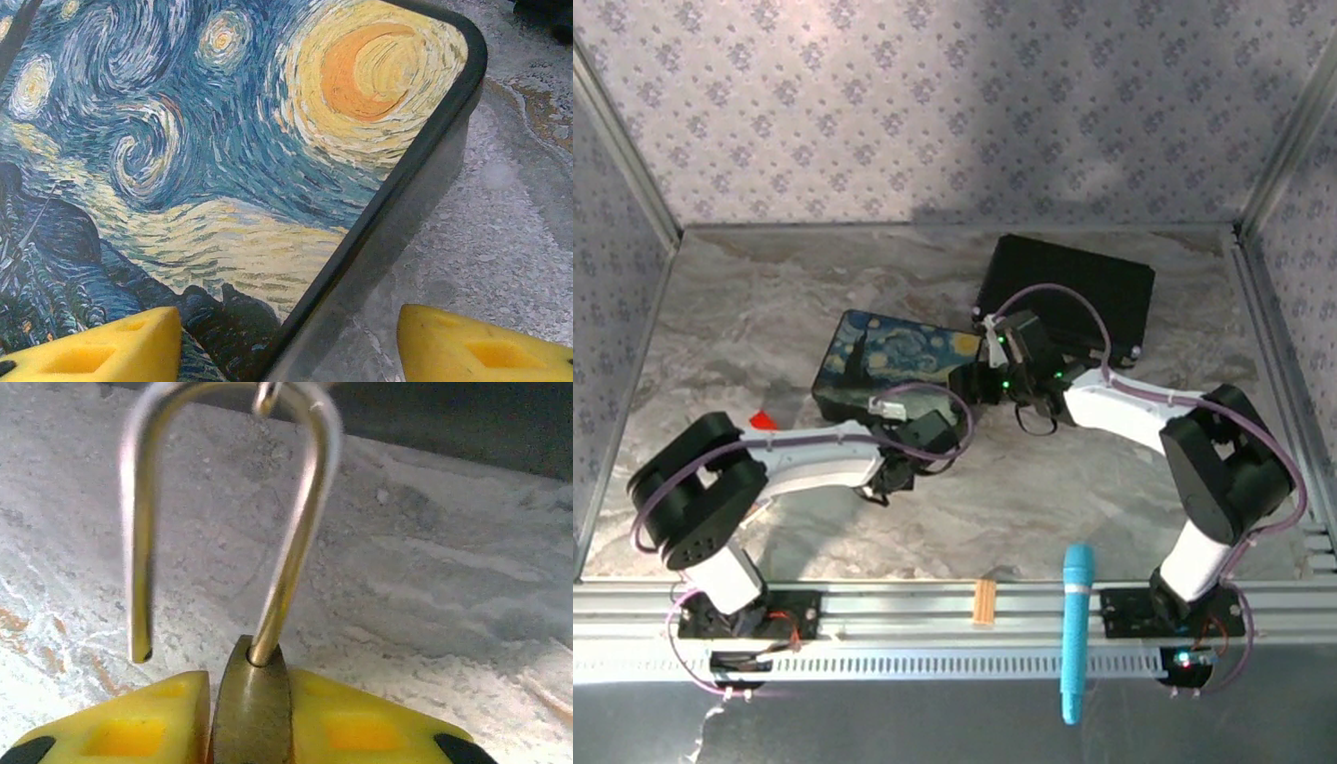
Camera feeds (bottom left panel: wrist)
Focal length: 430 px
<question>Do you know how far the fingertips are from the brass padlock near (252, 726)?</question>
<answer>The distance separating the brass padlock near (252, 726) from the fingertips is 0.020 meters.</answer>
